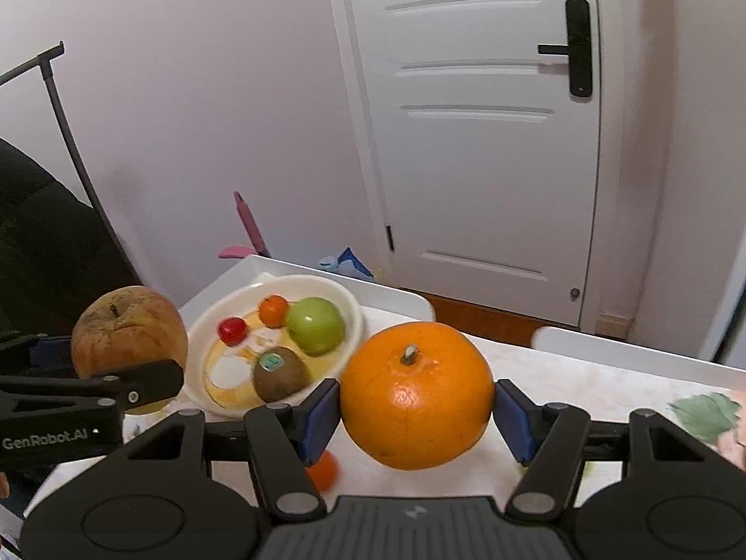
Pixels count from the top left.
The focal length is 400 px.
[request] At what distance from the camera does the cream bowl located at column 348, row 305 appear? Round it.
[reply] About 16 in.
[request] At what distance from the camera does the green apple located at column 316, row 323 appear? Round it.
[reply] About 14 in.
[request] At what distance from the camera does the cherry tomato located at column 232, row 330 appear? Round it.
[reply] About 16 in.
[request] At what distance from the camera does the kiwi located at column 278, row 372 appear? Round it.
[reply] About 13 in.
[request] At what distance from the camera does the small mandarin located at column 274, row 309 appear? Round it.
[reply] About 16 in.
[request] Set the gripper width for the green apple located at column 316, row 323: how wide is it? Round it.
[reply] About 2 in.
